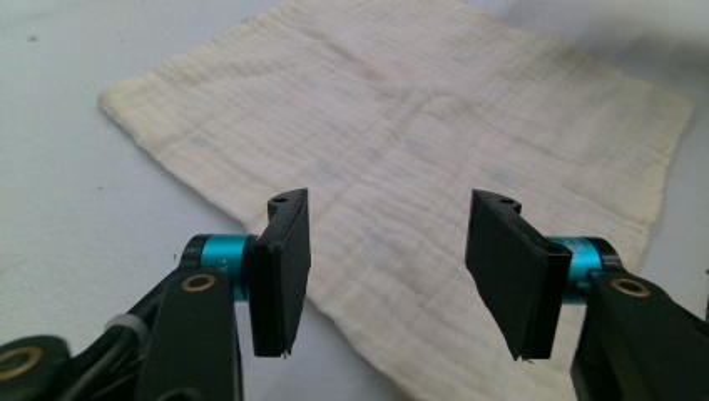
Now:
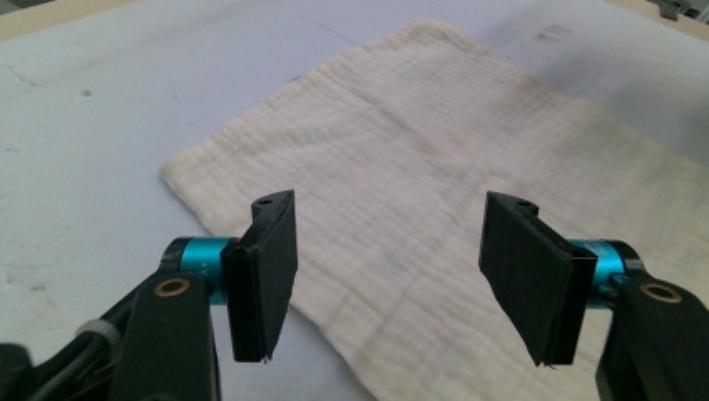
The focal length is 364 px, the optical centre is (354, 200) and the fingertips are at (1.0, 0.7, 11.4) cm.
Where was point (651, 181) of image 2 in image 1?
[603, 100]
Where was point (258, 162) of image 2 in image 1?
[199, 90]
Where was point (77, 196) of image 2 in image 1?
[12, 123]
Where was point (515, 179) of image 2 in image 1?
[461, 99]
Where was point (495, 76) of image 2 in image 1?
[449, 15]
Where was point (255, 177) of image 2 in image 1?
[194, 102]
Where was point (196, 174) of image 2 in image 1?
[134, 100]
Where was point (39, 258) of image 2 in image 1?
out of view
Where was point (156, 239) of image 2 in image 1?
[91, 159]
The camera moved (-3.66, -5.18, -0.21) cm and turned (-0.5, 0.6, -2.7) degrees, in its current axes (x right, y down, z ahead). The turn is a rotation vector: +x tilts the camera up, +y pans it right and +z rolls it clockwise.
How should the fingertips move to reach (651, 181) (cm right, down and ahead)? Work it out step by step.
In image 1: (603, 100)
Lens distortion: small
Without the rotation = (603, 100) rotated by (0.5, -0.6, 2.7) degrees = (602, 109)
Disparity in y = 109 - 181 = -72 px
Pixels from centre = 109 - 200 = -91 px
Depth = (focal length * move down - pixels from centre * move ahead) / disparity = (364 * (-5.18) - (-91) * (-0.21)) / (-72) = (-1885.52 - 19.11) / (-72) = -1904.63 / (-72) = 26.5 cm
Right of the camera ≈ 21.8 cm
Down from the camera ≈ -1.4 cm
Offset = (right, down, depth) - fingertips = (21.8, -1.4, 26.5) - (1.0, 0.7, 11.4) = (20.8, -2.1, 15.1) cm
Is that point where the fingertips would close? no
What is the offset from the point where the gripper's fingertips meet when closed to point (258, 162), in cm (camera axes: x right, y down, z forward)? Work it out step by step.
In image 1: (199, 90)
Lens distortion: small
Without the rotation = (199, 90) rotated by (0.5, -0.6, 2.7) degrees = (200, 79)
Disparity in y = 79 - 162 = -83 px
Pixels from centre = 79 - 200 = -121 px
Depth = (focal length * move down - pixels from centre * move ahead) / disparity = (364 * (-5.18) - (-121) * (-0.21)) / (-83) = (-1885.52 - 25.41) / (-83) = -1910.93 / (-83) = 23.0 cm
Right of the camera = (x - centre x) * depth / focal length = (258 - 354) * 23.0 / 364 = -6.1 cm
Down from the camera = (y - centre y) * depth / focal length = (162 - 200) * 23.0 / 364 = -2.4 cm
Offset = (right, down, depth) - fingertips = (-6.1, -2.4, 23.0) - (1.0, 0.7, 11.4) = (-7.1, -3.1, 11.6) cm
Is that point where the fingertips would close? no
